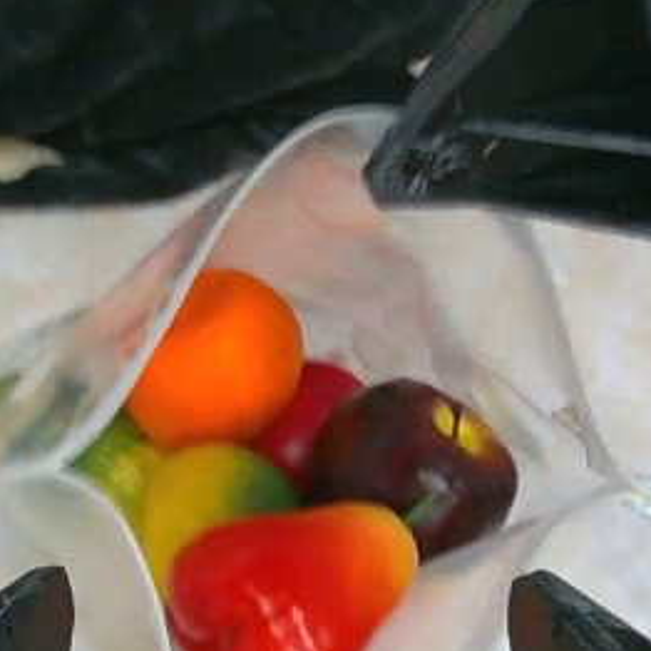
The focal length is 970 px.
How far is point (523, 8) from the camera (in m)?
0.17
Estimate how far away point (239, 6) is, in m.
0.46
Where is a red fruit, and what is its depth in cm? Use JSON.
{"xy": [282, 602], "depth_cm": 27.6}
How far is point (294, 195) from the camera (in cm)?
27.2
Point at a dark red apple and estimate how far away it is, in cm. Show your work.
Location: (403, 448)
Edges: (330, 420), (505, 514)
Size in pixels = sqrt((505 - 330)^2 + (514 - 420)^2) = 199 px
True size ≈ 7.1 cm
Depth = focal length * true size / size in pixels = 970 * 7.1 / 199 = 34.6 cm
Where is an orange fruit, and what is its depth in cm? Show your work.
Location: (219, 378)
Edges: (180, 446), (271, 289)
Size in pixels = sqrt((271 - 180)^2 + (446 - 289)^2) = 181 px
True size ≈ 6.8 cm
Depth = focal length * true size / size in pixels = 970 * 6.8 / 181 = 36.4 cm
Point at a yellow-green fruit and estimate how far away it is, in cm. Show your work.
Location: (209, 485)
Edges: (141, 546), (265, 458)
Size in pixels = sqrt((265 - 141)^2 + (546 - 458)^2) = 152 px
True size ≈ 5.4 cm
Depth = focal length * true size / size in pixels = 970 * 5.4 / 152 = 34.5 cm
